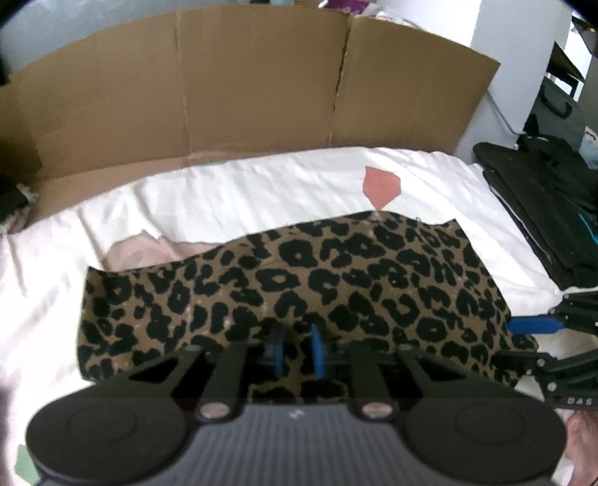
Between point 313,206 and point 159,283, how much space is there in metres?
0.17

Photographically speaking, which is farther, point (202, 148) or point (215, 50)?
point (202, 148)

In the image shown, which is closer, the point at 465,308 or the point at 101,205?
the point at 465,308

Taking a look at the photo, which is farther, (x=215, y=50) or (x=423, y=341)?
(x=215, y=50)

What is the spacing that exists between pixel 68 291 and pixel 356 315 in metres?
0.24

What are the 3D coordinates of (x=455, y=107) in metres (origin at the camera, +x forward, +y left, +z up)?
(0.323, -0.238, 0.232)

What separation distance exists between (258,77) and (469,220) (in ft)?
1.02

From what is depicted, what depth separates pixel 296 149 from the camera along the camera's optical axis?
1.237 feet

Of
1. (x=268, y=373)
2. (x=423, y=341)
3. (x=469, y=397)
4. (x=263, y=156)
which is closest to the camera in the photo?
(x=469, y=397)

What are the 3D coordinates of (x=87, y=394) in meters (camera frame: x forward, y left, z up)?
(0.052, 0.058, -0.037)

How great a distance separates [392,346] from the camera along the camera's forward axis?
16.7 centimetres

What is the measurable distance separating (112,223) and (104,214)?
21 millimetres

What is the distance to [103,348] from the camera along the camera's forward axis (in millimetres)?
144

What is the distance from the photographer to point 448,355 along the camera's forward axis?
170 mm

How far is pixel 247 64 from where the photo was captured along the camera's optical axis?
0.27 m

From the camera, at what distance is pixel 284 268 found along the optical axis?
0.19 metres

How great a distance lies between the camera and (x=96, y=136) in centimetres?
29.6

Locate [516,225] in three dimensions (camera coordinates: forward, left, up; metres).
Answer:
(0.303, -0.312, 0.049)

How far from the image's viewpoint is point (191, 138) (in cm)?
34.1

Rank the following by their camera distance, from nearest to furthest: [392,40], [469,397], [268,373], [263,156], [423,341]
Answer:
[469,397]
[268,373]
[423,341]
[392,40]
[263,156]

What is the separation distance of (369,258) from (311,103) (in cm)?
24.4

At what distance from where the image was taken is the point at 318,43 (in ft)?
0.84

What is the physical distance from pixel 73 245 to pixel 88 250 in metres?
0.03
